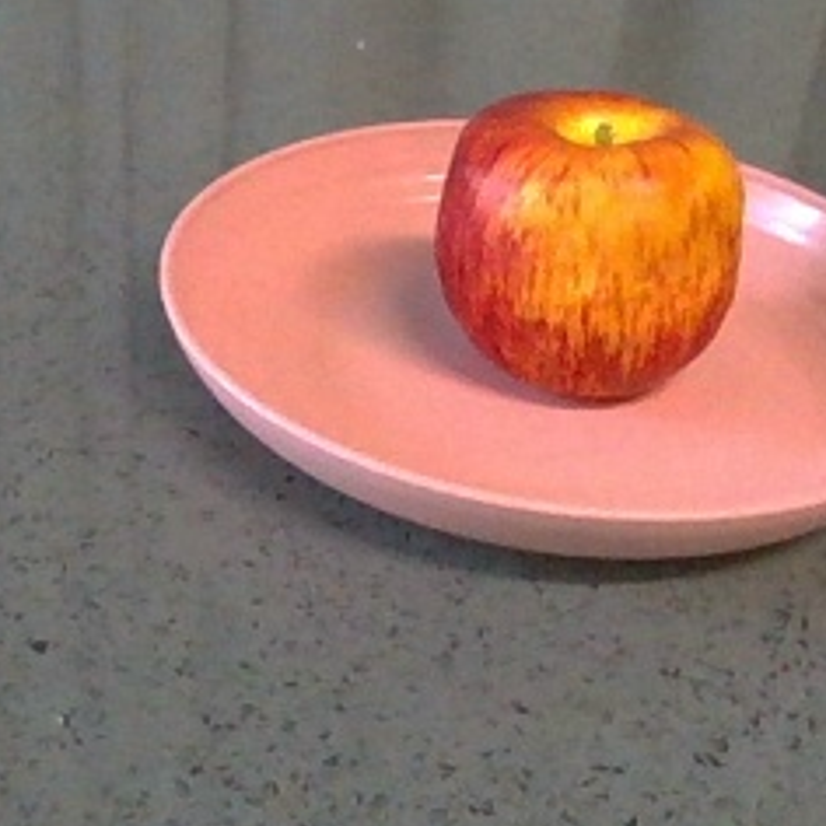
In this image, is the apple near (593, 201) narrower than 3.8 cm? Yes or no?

No.

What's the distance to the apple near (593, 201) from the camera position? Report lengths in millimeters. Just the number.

302

